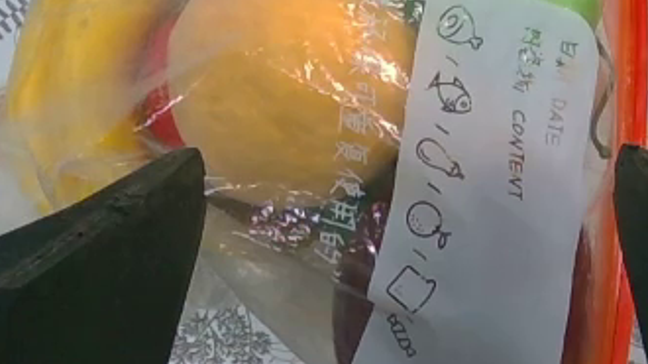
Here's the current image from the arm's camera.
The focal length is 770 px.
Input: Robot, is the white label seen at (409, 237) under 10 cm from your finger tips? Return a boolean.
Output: True
